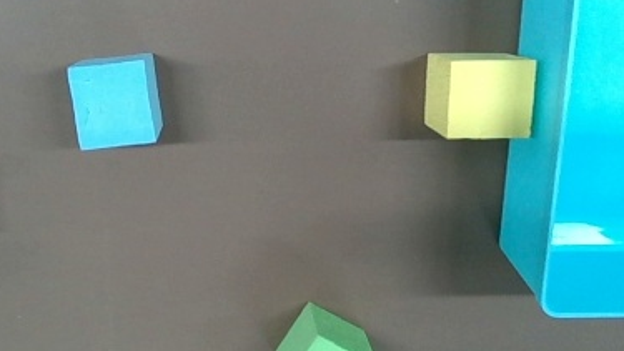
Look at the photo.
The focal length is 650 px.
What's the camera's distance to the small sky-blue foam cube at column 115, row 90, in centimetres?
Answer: Close to 47.4 centimetres.
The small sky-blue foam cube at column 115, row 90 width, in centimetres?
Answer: 6.3 centimetres
